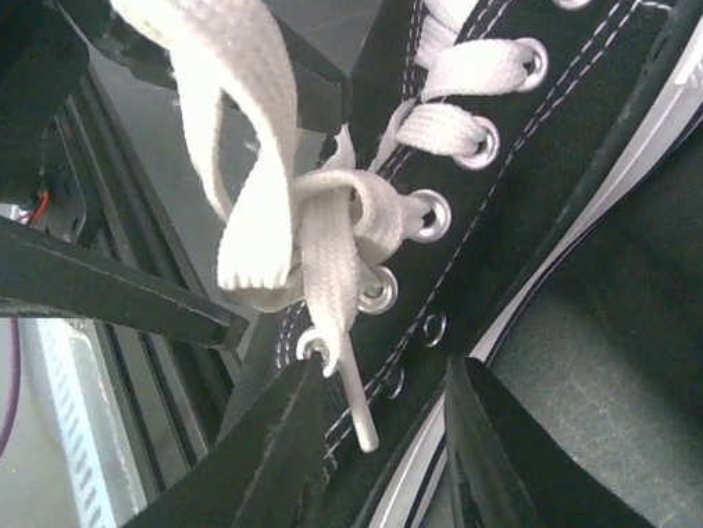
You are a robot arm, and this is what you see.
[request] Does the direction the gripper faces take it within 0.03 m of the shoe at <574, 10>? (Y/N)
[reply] N
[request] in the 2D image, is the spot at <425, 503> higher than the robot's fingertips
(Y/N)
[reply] N
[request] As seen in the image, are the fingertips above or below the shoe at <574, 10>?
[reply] below
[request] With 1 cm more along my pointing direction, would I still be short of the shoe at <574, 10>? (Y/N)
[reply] Y
